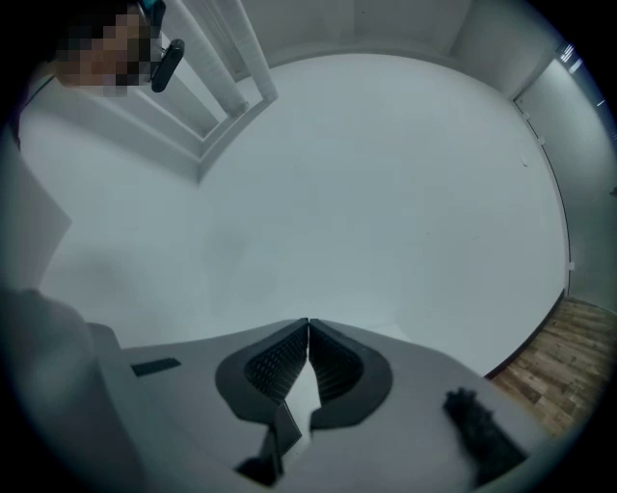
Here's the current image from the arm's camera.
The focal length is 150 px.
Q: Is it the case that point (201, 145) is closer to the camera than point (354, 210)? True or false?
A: False.
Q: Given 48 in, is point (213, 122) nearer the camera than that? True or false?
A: True.
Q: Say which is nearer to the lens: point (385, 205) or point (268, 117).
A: Point (385, 205).
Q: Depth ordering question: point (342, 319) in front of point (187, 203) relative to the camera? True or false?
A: True.
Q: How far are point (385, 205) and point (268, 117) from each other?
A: 29.4 in.
